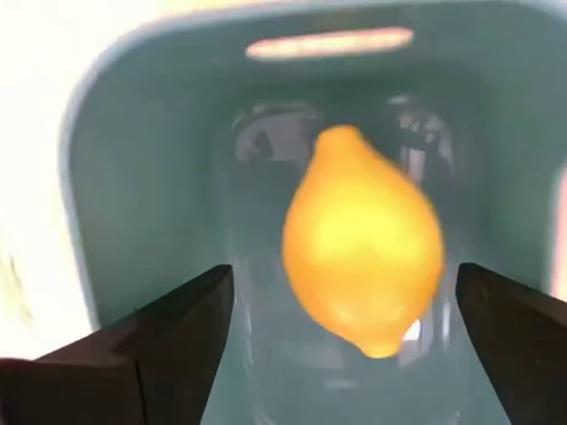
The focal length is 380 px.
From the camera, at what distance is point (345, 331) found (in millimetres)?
95

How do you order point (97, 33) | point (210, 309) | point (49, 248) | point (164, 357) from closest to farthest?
point (164, 357) < point (210, 309) < point (97, 33) < point (49, 248)

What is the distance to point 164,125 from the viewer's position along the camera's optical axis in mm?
102

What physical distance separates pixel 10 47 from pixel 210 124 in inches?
2.92

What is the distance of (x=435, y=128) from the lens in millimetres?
117

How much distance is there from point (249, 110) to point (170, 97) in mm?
31

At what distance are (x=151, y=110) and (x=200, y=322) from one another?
53 millimetres

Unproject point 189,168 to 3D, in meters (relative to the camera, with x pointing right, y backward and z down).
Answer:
(-0.028, -0.117, -0.013)

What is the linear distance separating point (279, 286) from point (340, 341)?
0.031 m

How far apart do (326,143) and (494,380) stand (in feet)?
0.230

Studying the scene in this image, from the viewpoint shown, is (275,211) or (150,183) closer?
(150,183)

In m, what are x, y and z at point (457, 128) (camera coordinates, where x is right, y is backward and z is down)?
(0.054, -0.115, -0.026)

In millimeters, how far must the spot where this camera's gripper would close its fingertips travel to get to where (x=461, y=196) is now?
48

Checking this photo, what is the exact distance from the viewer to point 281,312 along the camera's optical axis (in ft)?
0.460

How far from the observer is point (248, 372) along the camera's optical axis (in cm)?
14.9

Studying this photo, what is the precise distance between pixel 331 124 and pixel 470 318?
0.070 meters

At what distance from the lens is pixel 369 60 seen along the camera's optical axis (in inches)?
4.07

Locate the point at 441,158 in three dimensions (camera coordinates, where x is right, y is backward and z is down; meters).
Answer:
(0.051, -0.119, -0.017)

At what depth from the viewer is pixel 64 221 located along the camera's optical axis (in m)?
0.146

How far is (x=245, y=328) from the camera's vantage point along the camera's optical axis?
144mm

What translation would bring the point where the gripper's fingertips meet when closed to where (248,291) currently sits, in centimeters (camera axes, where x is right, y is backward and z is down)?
(-3.0, -3.2, 1.0)

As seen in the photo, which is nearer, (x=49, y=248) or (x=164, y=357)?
(x=164, y=357)

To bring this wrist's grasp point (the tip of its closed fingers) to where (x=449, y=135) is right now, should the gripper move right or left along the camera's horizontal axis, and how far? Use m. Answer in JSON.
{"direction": "right", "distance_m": 0.034}

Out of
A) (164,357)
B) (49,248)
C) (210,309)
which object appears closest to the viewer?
(164,357)

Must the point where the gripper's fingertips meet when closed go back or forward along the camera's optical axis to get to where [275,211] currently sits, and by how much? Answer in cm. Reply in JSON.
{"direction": "forward", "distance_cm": 2.3}

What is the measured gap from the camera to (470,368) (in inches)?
5.26

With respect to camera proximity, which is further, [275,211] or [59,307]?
[59,307]
